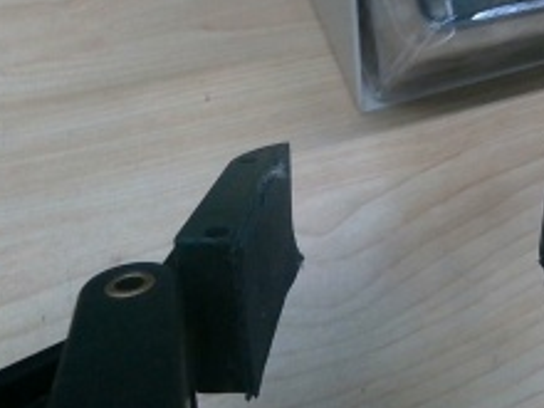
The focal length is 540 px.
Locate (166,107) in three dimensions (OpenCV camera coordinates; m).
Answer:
(-0.039, -0.037, 0.215)

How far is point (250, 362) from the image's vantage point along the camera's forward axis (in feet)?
0.259

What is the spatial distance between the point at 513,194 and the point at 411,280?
4.9 centimetres

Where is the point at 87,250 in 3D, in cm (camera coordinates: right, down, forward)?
(-5.9, 1.5, 19.0)

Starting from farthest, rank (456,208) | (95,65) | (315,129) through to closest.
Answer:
(95,65) > (315,129) > (456,208)

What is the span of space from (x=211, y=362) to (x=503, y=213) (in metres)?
0.129

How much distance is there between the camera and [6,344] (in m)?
0.179

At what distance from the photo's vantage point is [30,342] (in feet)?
0.585

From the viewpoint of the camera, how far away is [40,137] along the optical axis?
0.710ft

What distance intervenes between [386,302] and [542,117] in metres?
0.095

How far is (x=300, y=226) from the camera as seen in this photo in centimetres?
18.3

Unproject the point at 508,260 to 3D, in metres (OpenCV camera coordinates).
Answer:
(0.076, 0.019, 0.165)

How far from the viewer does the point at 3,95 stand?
229mm

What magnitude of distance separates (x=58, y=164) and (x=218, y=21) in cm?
8.8

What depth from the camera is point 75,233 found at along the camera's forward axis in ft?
0.637

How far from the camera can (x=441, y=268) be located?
168 mm

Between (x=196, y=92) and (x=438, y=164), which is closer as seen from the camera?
(x=438, y=164)

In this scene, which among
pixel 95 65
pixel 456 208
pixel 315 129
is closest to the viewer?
pixel 456 208

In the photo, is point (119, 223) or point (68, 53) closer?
point (119, 223)

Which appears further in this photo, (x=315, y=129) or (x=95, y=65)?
(x=95, y=65)

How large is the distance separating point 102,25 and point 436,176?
15.7cm

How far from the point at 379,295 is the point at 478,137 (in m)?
0.072

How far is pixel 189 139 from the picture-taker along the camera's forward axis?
8.12 inches
